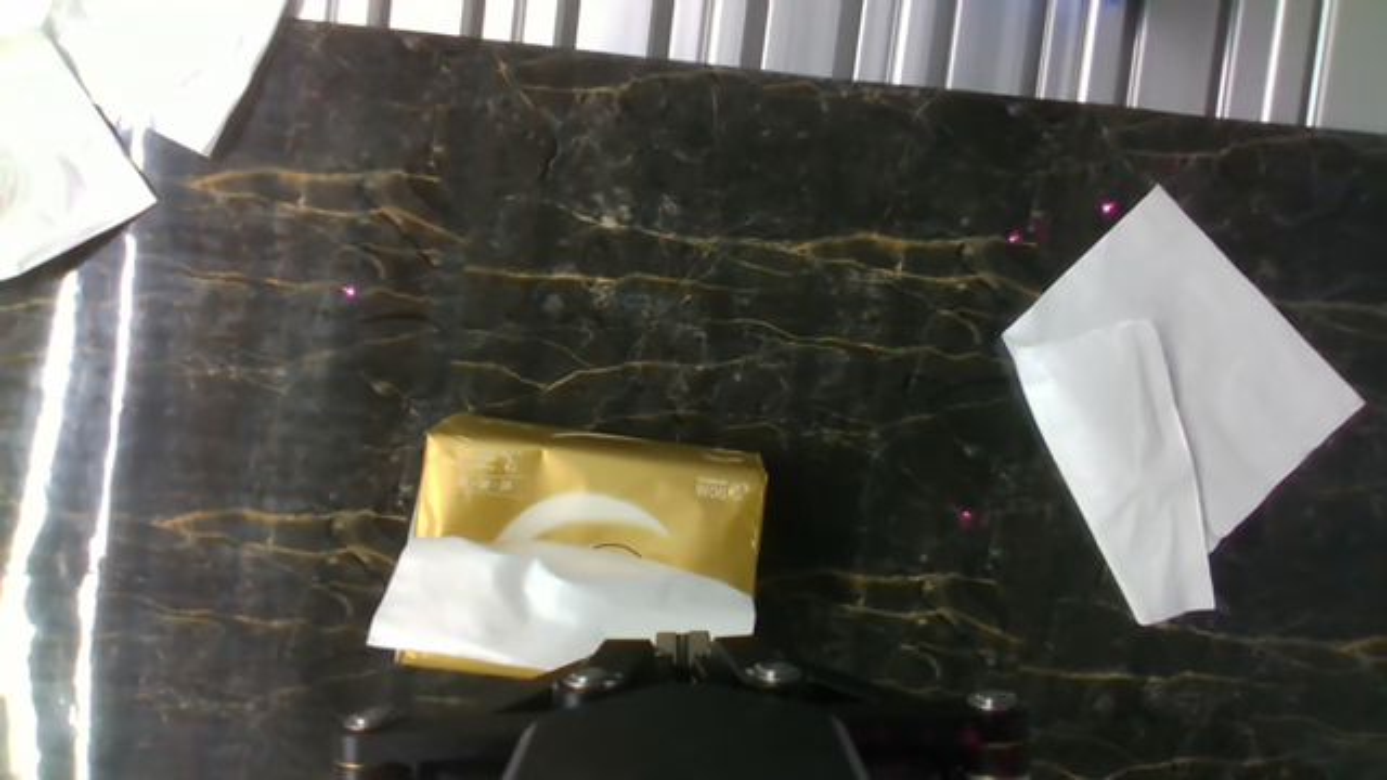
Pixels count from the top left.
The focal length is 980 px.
the napkin located at (1154, 295) width (real)	13.0 cm
depth of the napkin located at (1154, 295)	42.3 cm
